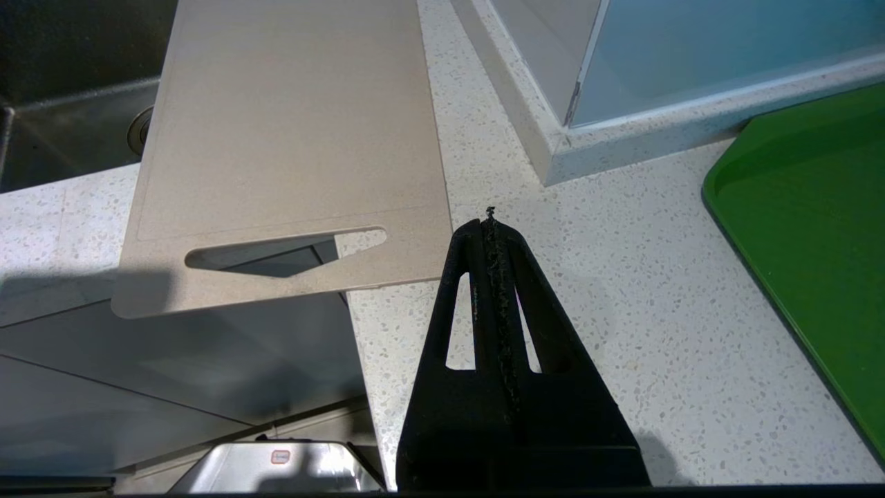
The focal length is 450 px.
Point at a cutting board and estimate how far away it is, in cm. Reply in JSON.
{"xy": [290, 139], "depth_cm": 38.6}
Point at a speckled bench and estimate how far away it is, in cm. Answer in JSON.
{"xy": [622, 291], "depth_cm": 31.8}
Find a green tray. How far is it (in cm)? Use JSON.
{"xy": [809, 227], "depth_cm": 33.6}
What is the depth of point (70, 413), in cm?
61.5
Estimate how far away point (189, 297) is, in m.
0.33
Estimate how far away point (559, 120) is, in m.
0.32
